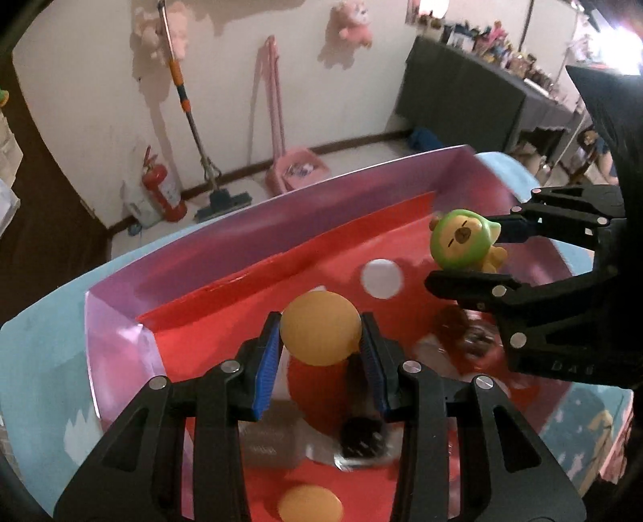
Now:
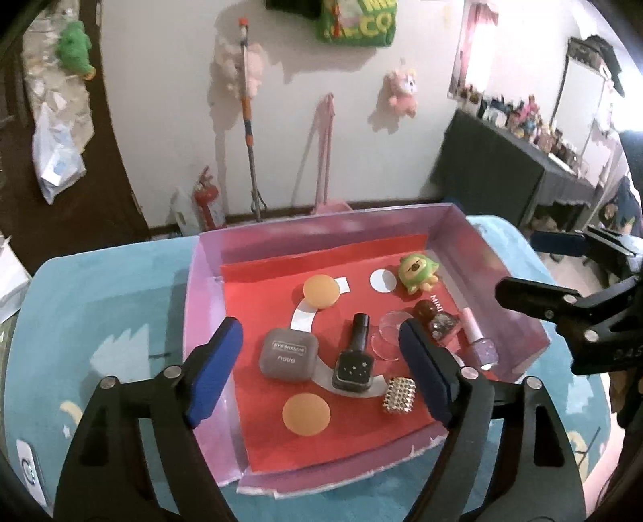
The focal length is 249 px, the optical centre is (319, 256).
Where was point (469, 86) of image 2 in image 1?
[428, 13]
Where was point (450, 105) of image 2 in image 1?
[409, 32]
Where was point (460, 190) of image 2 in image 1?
[431, 119]
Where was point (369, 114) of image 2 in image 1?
[318, 51]
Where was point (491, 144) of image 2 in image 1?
[461, 71]
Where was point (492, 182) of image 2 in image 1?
[467, 109]
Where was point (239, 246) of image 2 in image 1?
[148, 284]
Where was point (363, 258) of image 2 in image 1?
[347, 247]
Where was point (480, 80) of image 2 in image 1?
[440, 7]
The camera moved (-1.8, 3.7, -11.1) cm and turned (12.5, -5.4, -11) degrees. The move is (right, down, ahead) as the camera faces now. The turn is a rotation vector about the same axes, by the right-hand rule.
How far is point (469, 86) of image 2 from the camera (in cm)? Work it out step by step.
Match in image 1: (428, 13)
Lens distortion: too large to triangulate
Estimated depth: about 98.4 cm
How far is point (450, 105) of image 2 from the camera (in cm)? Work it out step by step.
Match in image 1: (409, 32)
Lens distortion: too large to triangulate
Estimated depth: about 108.6 cm
